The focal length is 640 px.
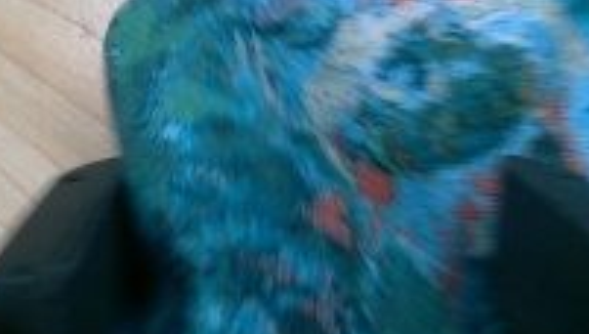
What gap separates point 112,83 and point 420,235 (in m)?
0.06

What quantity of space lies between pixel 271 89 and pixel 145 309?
4.0 cm

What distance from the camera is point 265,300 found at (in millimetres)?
88

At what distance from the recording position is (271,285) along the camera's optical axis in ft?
0.29

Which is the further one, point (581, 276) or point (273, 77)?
point (273, 77)

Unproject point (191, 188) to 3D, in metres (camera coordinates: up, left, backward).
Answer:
(-0.003, 0.015, -0.091)

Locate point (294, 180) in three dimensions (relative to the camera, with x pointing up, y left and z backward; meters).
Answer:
(-0.002, 0.000, -0.096)

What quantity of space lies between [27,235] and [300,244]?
0.04 meters

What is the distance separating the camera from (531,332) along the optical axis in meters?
0.09

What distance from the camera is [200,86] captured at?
0.10 metres

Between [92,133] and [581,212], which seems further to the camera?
[92,133]

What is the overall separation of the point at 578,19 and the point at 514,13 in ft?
0.04

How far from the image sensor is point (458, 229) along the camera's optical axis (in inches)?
3.81

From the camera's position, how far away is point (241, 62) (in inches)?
4.11

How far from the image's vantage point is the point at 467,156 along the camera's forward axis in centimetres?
10.0

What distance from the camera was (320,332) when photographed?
88 millimetres

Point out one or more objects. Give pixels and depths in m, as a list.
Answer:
- cloth (335, 247): 0.093 m

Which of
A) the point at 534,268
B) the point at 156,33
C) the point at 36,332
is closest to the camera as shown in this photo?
the point at 36,332
